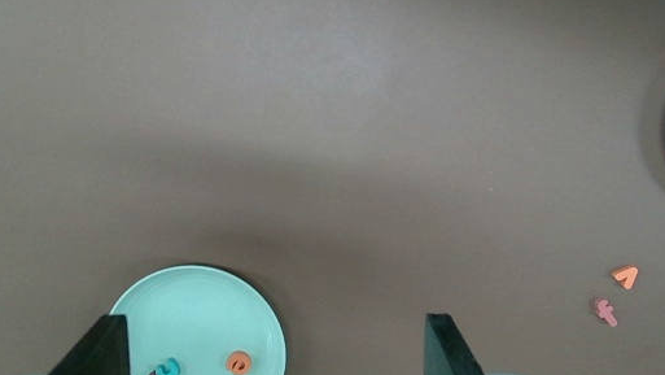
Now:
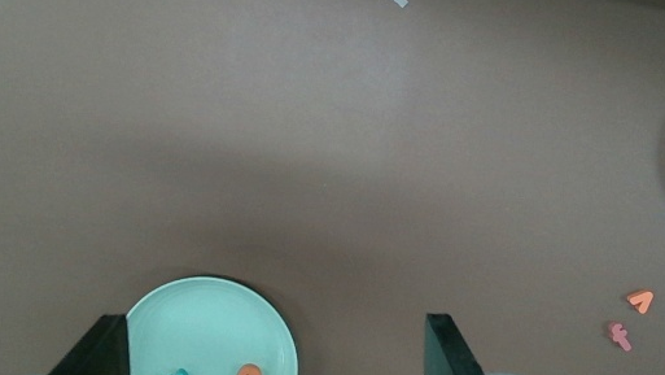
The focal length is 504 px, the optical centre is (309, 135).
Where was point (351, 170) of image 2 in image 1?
[334, 155]
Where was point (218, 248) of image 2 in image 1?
[204, 237]
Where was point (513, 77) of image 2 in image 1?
[493, 57]
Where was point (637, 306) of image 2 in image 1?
[622, 282]
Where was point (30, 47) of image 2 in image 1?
[9, 42]
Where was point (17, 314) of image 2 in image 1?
[7, 308]
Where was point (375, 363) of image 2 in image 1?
[363, 347]
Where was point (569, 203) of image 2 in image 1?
[552, 181]
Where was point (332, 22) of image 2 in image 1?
[310, 8]
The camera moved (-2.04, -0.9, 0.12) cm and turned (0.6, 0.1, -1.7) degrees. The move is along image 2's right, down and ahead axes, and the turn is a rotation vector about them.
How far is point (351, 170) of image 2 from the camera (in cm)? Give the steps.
In image 1: (334, 155)
Lens distortion: small
With the camera's turn undone = (334, 155) rotated by (-0.6, -0.1, 1.7) degrees = (332, 161)
Shift in x = 332 − 351 = -19 px
Pixels from centre = 332 − 309 = 23 px
Depth = (focal length × move right − pixels from centre × move ahead) / shift = (504 × (-2.04) − 23 × 0.12) / (-19) = (-1028.16 − 2.76) / (-19) = -1030.92 / (-19) = 54.3 cm
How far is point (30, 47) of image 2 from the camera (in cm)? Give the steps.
In image 1: (9, 42)
Lens distortion: small
With the camera's turn undone = (9, 42) rotated by (-0.6, -0.1, 1.7) degrees = (11, 38)
Shift in x = 11 − 30 = -19 px
Pixels from centre = 11 − 309 = -298 px
Depth = (focal length × move right − pixels from centre × move ahead) / shift = (504 × (-2.04) − (-298) × 0.12) / (-19) = (-1028.16 − (-35.76)) / (-19) = -992.4 / (-19) = 52.2 cm
